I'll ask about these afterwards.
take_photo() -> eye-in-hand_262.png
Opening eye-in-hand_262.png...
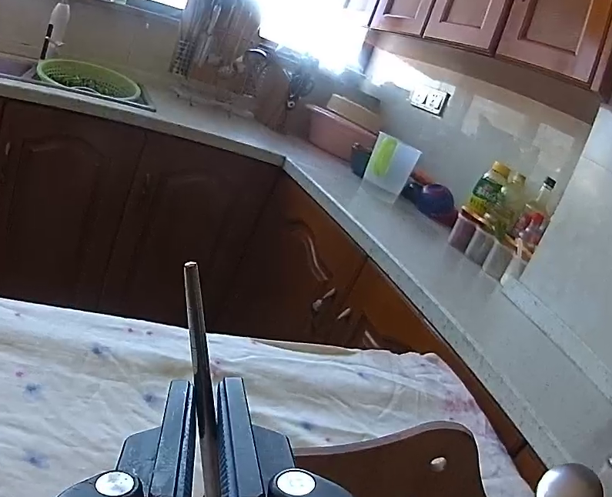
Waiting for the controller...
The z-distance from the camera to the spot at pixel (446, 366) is 0.627 metres.
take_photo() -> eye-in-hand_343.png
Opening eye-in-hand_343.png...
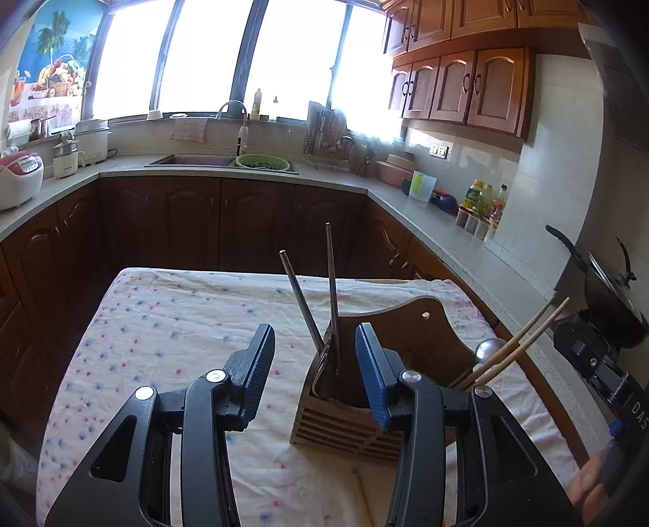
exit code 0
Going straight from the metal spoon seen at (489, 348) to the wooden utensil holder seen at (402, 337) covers 0.088 metres.
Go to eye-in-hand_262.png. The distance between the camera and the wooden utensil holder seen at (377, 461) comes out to 0.157 metres.
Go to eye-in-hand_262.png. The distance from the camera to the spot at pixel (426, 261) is 0.870 metres.
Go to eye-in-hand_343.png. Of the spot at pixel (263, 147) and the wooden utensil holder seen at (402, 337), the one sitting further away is the spot at pixel (263, 147).
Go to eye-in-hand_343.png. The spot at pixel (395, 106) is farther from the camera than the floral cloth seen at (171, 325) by 1.053 metres.
